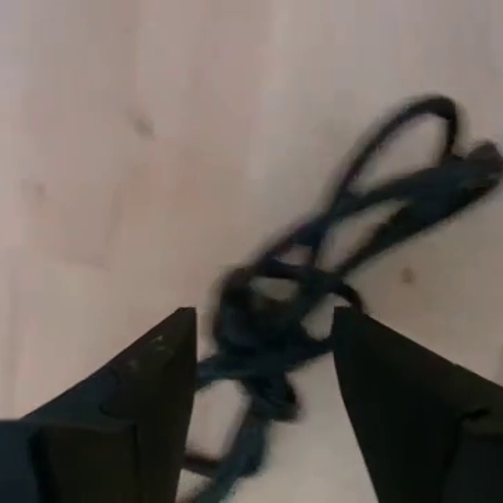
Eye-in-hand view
how much further does the gripper need to advance to be level with the knotted coil near 267,302
Reply in plain English. -> Around 3 cm to go.
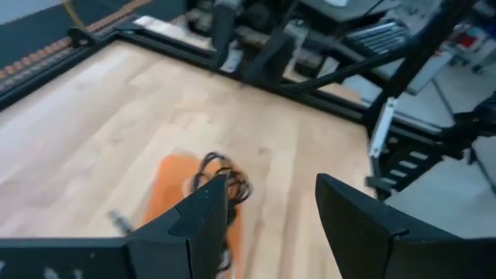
how much further does the gripper need to advance to be level with the tray near 174,193
Reply in plain English. -> Around 25 cm to go.
